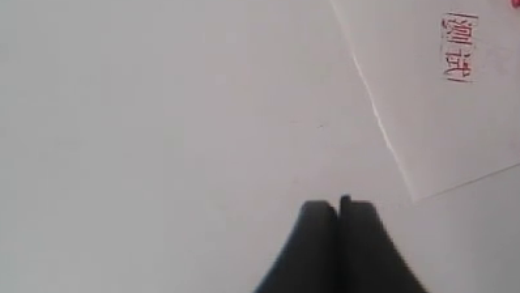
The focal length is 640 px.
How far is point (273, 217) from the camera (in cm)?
30.1
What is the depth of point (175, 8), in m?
0.342
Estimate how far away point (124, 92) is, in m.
0.322
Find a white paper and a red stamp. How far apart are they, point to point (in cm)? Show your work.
White paper: pixel (465, 115), depth ≈ 32.6 cm
Red stamp: pixel (459, 26), depth ≈ 34.6 cm
Difference in the image plane ≈ 4.6 cm
Depth difference = 34.6 - 32.6 = 2.0 cm
Straight-line distance = sqrt(difference in the image plane^2 + depth difference^2) = sqrt(4.6^2 + 2.0^2) = 5.0 cm
